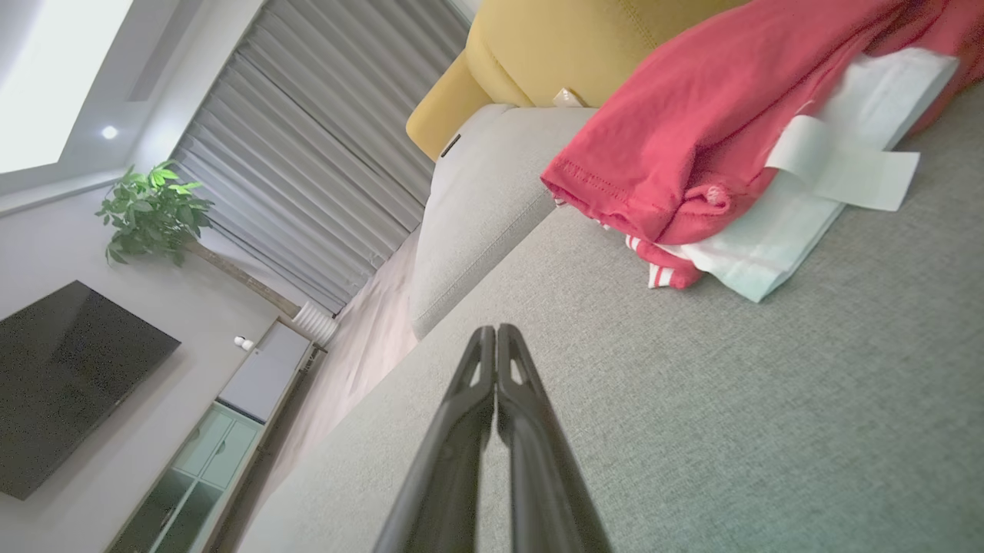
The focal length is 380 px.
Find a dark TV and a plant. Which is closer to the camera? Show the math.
Dark TV: at (70, 384), depth ~ 190.8 cm
Plant: at (154, 207), depth ~ 278.2 cm
Depths: 190.8 < 278.2
Closer: dark TV
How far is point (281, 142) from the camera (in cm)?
345.7
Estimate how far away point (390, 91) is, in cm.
336.3
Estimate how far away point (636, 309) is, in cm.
21.9
